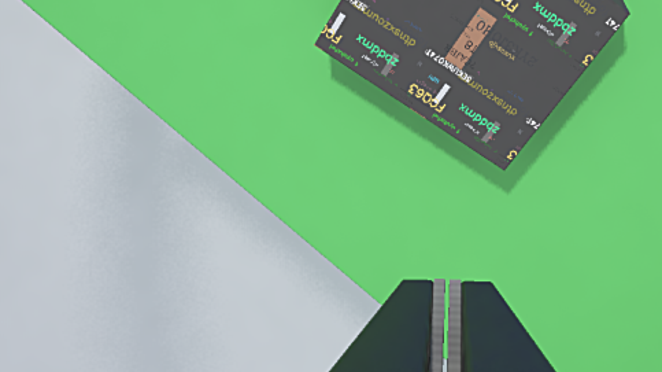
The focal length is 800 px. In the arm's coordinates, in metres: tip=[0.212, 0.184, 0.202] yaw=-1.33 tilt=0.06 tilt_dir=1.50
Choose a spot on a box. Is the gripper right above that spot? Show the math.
Box: at (474, 51)
Where the gripper would land: (481, 19)
Gap right in the picture ≈ -0.002 m
Gap up in the picture ≈ -0.014 m
Picture right, in the arm's axes = (cos(yaw), sin(yaw)) = (cos(-1.33), sin(-1.33)) = (0.238, -0.971)
Picture up, in the arm's axes = (-sin(yaw), cos(yaw)) = (0.971, 0.238)
Move = gap right · picture right + gap up · picture up = -0.002 · (0.238, -0.971) + (-0.014) · (0.971, 0.238) = (-0.014, -0.001) m
Goal = tip + move = (0.212, 0.184) + (-0.014, -0.001) = (0.198, 0.183) m
Distance to move = √((-0.014)² + (-0.001)²) = 0.014 m
Lined up (within 0.02 m)? 0.014 < 0.02, so yes
